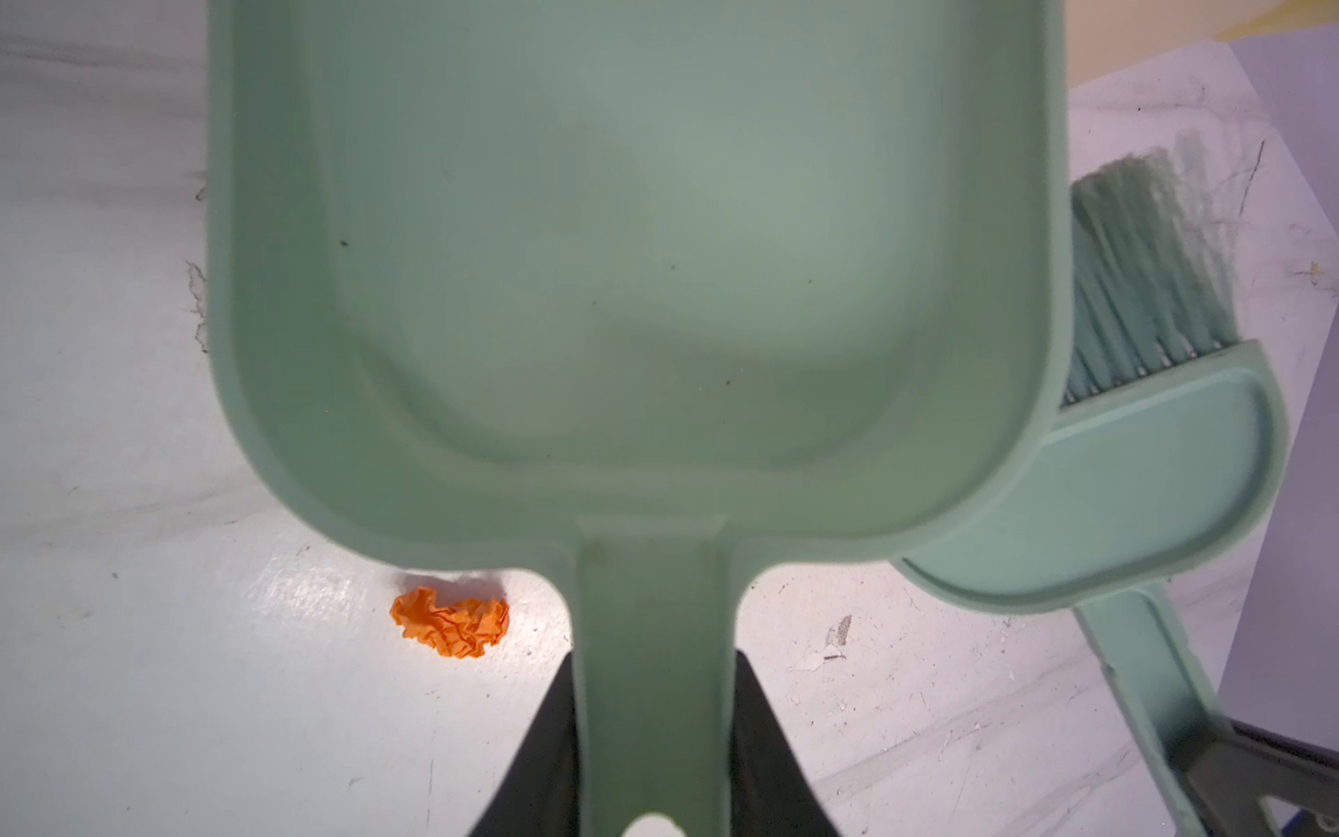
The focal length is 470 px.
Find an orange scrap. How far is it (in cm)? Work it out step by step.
Pixel: (450, 621)
Edges: (391, 615), (507, 632)
Span in pixels = sqrt((507 - 391)**2 + (632 - 615)**2) = 117 px
Physical span ~ 4.5 cm
Depth = focal length * physical span / span in pixels = 470 * 4.5 / 117 = 18.1 cm
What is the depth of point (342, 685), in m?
0.191
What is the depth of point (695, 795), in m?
0.072
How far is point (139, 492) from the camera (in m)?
0.162
